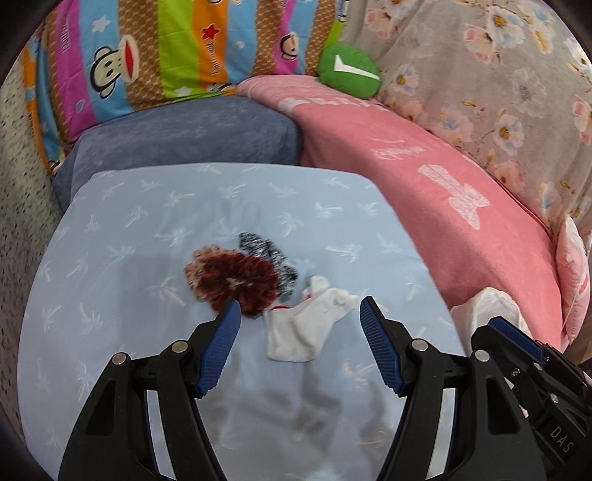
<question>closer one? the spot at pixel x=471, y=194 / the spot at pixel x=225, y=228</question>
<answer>The spot at pixel x=225, y=228.</answer>
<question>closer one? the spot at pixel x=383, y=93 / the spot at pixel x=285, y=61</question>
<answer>The spot at pixel x=285, y=61.</answer>
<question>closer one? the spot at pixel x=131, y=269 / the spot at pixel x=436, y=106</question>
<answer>The spot at pixel x=131, y=269.</answer>
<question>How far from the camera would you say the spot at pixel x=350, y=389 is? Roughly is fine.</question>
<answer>20 cm.</answer>
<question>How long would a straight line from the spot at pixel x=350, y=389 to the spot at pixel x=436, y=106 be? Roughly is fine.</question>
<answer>118 cm.</answer>
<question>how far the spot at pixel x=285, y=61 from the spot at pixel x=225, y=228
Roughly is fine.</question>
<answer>96 cm.</answer>
